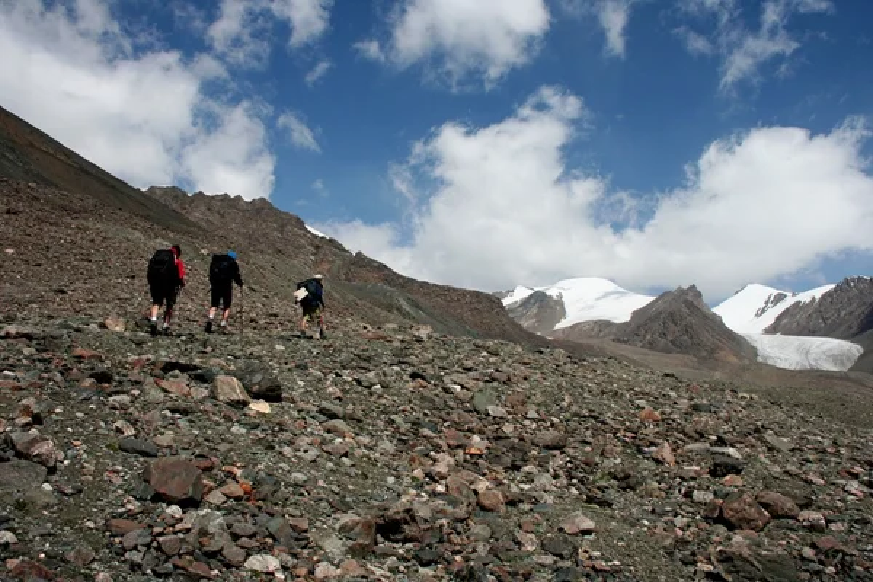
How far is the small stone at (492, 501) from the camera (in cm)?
743.4
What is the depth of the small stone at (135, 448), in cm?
642.2
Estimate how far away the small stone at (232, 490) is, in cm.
614.5
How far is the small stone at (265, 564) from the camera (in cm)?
533.0
